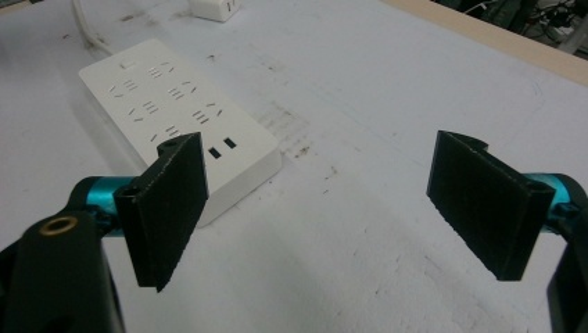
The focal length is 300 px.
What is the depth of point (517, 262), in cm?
7.5
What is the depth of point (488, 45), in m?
0.35
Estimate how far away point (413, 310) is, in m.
0.18
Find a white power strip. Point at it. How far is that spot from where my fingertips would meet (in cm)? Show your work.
Where the fingertips would meet: at (317, 183), depth ~ 11.2 cm
White power strip: at (162, 101), depth ~ 26.1 cm
Ahead = object depth - fingertip depth = 26.1 - 11.2 = 14.9 cm
Right of the fingertips ~ -12.2 cm
Down from the fingertips ~ -6.2 cm
Straight-line distance = sqrt(ahead**2 + right**2 + down**2) = sqrt(14.9**2 + (-12.2)**2 + (-6.2)**2) = 20.2 cm
